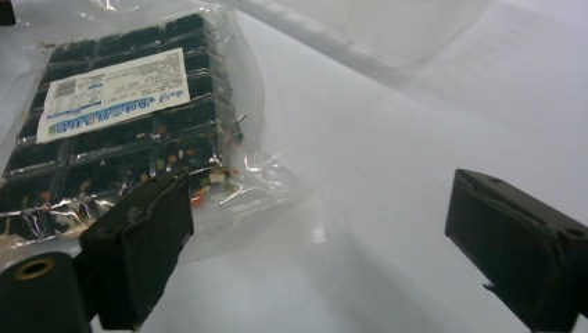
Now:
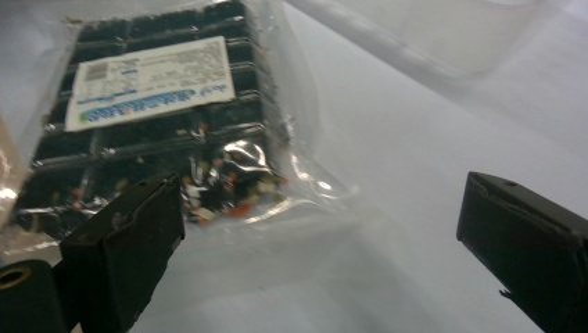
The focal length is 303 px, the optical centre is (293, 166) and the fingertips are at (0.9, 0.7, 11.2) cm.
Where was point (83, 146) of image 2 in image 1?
[51, 155]
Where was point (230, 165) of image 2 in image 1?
[184, 161]
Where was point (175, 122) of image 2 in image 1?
[136, 127]
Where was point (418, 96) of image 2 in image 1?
[363, 87]
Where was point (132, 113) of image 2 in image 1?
[97, 122]
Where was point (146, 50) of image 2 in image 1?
[111, 66]
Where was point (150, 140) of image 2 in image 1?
[112, 145]
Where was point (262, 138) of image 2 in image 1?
[214, 134]
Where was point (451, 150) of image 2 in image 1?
[392, 134]
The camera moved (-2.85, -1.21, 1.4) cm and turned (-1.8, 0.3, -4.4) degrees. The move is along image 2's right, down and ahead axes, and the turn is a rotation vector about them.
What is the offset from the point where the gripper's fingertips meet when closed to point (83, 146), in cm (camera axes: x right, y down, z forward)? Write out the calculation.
Match in image 1: (51, 155)
Lens distortion: small
Without the rotation = (51, 155) rotated by (1.8, -0.3, 4.4) degrees = (50, 127)
Disparity in x = 50 − 83 = -33 px
Pixels from centre = 50 − 293 = -243 px
Depth = (focal length × move right − pixels from centre × move ahead) / disparity = (303 × (-2.85) − (-243) × 1.4) / (-33) = (-863.55 − (-340.2)) / (-33) = -523.35 / (-33) = 15.9 cm
Right of the camera ≈ -11.2 cm
Down from the camera ≈ -1.0 cm
From the fingertips = (right, down, depth) − fingertips = (-11.2, -1.0, 15.9) − (0.9, 0.7, 11.2) = (-12.1, -1.7, 4.7) cm
If I closed now, would that point be between the fingertips? no
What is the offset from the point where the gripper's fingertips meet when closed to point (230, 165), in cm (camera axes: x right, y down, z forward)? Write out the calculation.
Match in image 1: (184, 161)
Lens distortion: small
Without the rotation = (184, 161) rotated by (1.8, -0.3, 4.4) degrees = (183, 143)
Disparity in x = 183 − 230 = -47 px
Pixels from centre = 183 − 293 = -110 px
Depth = (focal length × move right − pixels from centre × move ahead) / disparity = (303 × (-2.85) − (-110) × 1.4) / (-47) = (-863.55 − (-154)) / (-47) = -709.55 / (-47) = 15.1 cm
Right of the camera = (x − centre x) × depth / focal length = (230 − 293) × 15.1 / 303 = -3.1 cm
Down from the camera = (y − centre y) × depth / focal length = (165 − 166) × 15.1 / 303 = 0.0 cm
From the fingertips = (right, down, depth) − fingertips = (-3.1, 0.0, 15.1) − (0.9, 0.7, 11.2) = (-4.0, -0.7, 3.9) cm
If I closed now, would that point be between the fingertips? no
